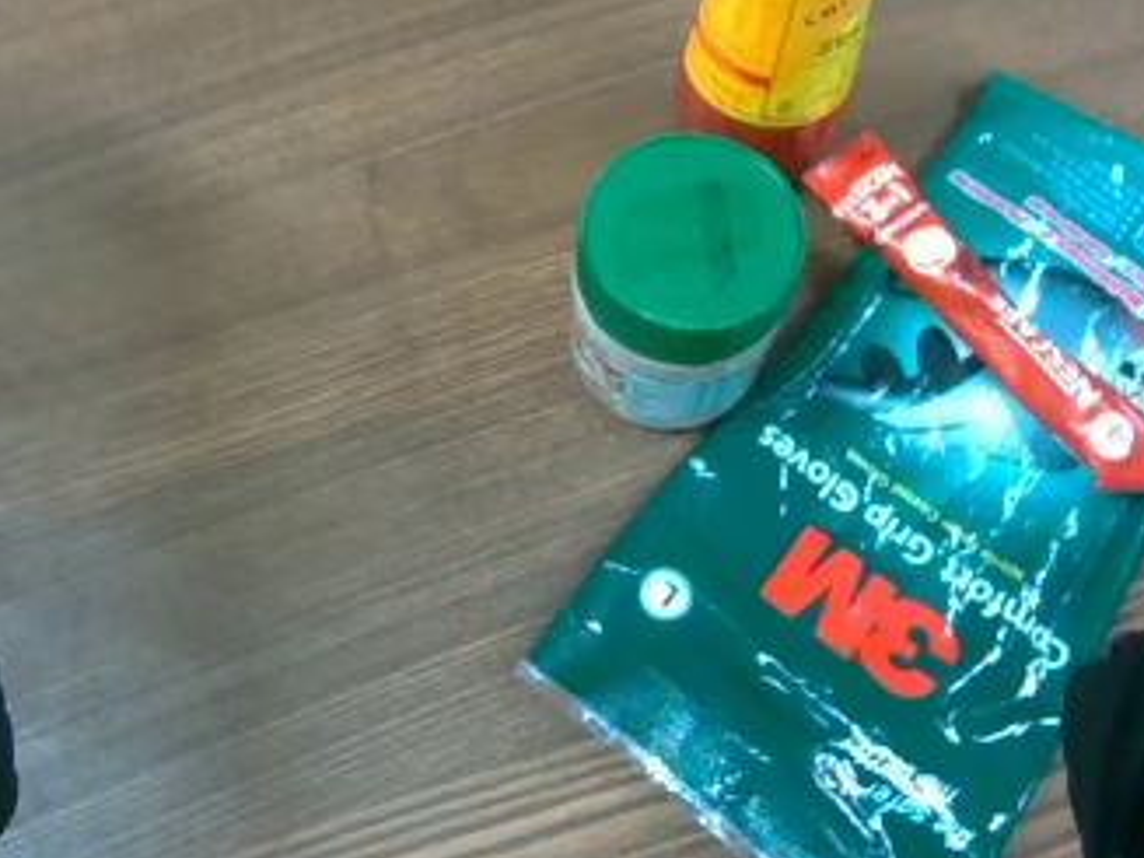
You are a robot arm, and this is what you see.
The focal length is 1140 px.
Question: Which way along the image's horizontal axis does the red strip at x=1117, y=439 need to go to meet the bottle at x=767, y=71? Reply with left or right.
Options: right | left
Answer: left

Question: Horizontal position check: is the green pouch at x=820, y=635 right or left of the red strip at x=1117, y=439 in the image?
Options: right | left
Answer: left

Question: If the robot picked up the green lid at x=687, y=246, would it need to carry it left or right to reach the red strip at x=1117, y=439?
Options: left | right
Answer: right

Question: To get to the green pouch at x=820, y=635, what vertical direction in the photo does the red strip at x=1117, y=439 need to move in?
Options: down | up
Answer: down

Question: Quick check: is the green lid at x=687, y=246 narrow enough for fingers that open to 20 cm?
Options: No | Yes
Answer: Yes

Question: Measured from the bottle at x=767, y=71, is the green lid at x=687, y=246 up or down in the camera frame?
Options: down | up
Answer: down

